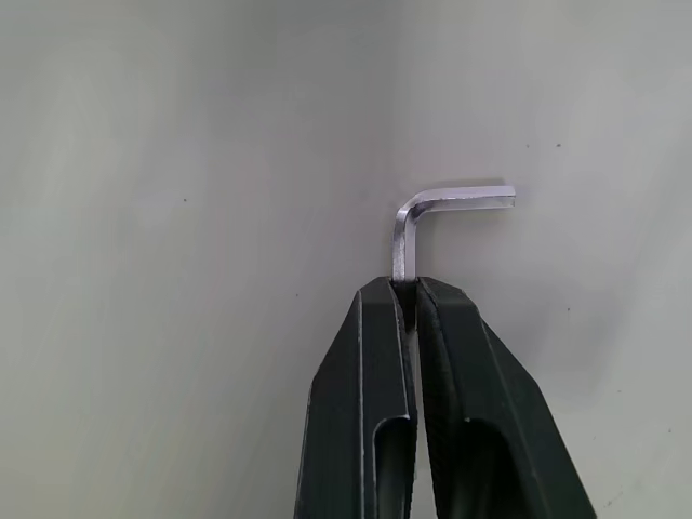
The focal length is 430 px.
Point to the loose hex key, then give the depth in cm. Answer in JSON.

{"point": [465, 199], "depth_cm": 10}

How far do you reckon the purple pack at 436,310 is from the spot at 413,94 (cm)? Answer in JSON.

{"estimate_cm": null}

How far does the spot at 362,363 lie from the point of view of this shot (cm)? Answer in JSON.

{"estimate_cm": 7}

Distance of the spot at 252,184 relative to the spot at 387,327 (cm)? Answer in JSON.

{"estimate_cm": 5}

